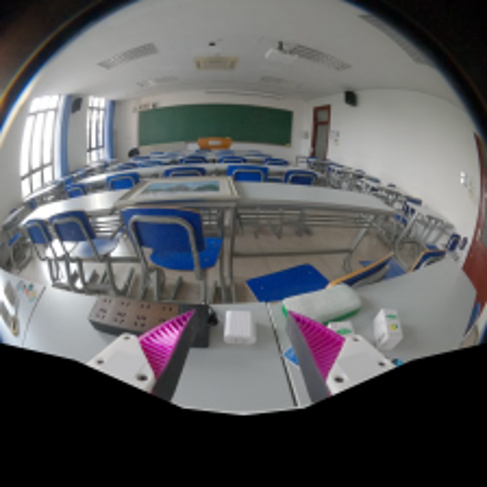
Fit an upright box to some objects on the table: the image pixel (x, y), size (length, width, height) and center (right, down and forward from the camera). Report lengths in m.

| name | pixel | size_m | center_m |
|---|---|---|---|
| small white box | [240, 327] | [0.050, 0.047, 0.029] | [-0.005, 0.137, 0.287] |

